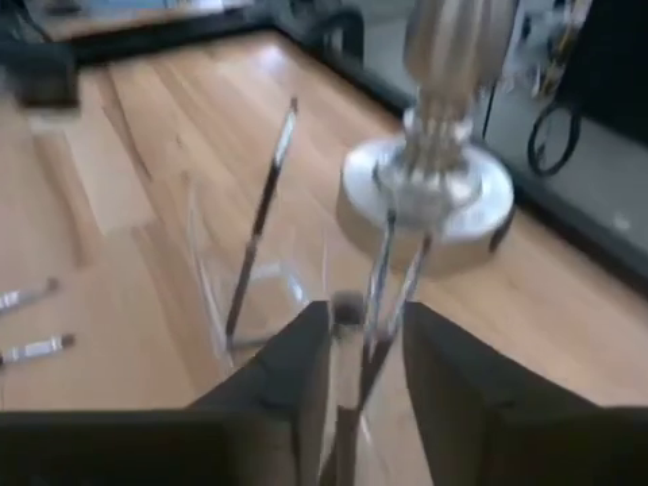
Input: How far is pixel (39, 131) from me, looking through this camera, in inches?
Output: 16.8
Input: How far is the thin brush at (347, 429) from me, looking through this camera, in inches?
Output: 8.9
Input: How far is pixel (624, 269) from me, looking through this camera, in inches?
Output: 11.6
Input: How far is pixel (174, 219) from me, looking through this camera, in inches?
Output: 13.4
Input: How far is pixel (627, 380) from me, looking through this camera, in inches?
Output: 9.8
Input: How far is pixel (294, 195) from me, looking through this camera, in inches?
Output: 14.3
